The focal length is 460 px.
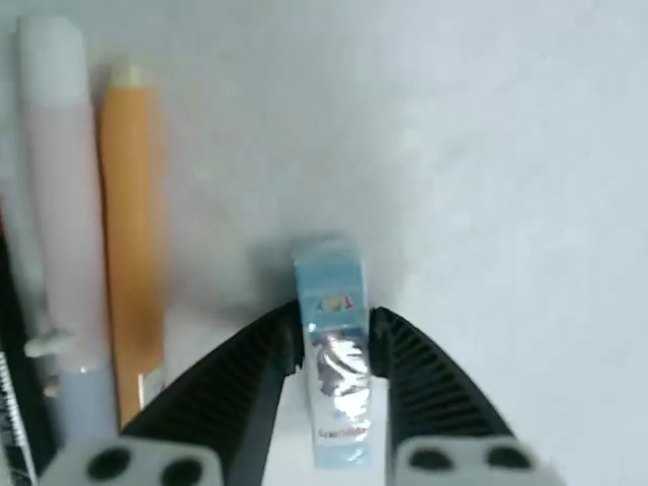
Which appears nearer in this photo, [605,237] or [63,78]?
[63,78]

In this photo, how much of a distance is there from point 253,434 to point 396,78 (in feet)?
0.29

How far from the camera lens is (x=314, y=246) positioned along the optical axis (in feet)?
0.42

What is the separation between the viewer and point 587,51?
0.392 feet

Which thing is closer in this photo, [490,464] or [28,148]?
[490,464]

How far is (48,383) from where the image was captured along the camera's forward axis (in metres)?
0.12

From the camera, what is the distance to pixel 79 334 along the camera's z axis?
114 mm

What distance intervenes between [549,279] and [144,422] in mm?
114

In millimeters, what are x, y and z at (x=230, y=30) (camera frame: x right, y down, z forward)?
(-24, -49, 105)

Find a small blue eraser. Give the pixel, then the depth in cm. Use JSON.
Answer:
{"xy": [336, 406], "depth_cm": 13.2}

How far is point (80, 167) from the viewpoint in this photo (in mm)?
104

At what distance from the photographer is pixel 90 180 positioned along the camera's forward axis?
0.351ft

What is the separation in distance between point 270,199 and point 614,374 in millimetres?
125

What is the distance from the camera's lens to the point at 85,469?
0.243ft

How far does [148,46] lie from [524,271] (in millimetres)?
116

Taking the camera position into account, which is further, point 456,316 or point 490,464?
point 456,316

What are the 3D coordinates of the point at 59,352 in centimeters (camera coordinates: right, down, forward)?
(-6.9, 2.7, 11.4)

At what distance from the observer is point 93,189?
0.354ft
